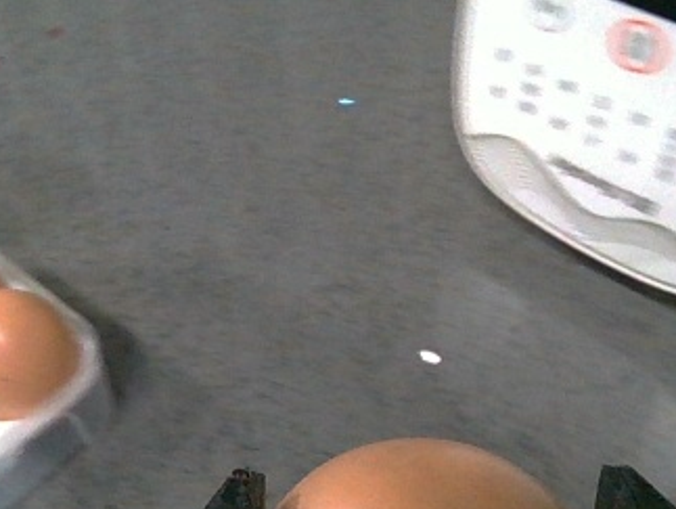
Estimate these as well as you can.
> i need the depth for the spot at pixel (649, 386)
31.8 cm from the camera.
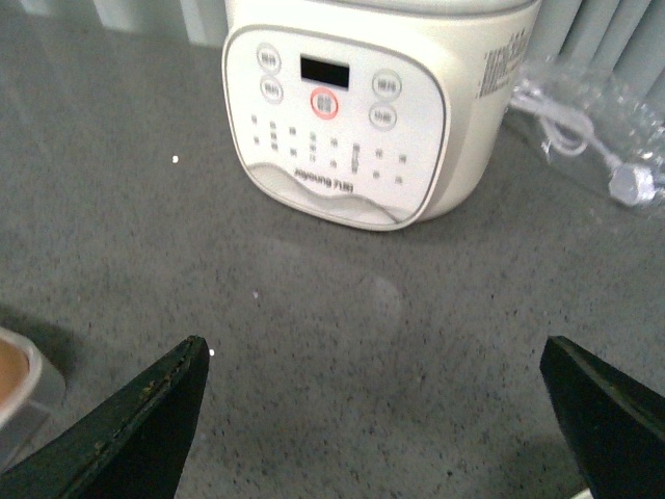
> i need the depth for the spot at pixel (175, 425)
8.3 cm from the camera.
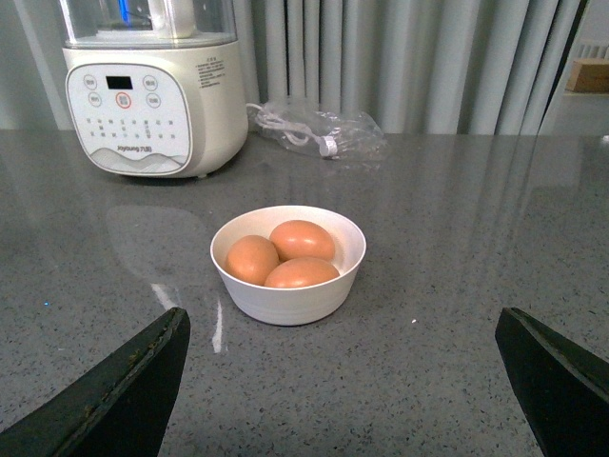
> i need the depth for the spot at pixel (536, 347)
8.5 cm from the camera.
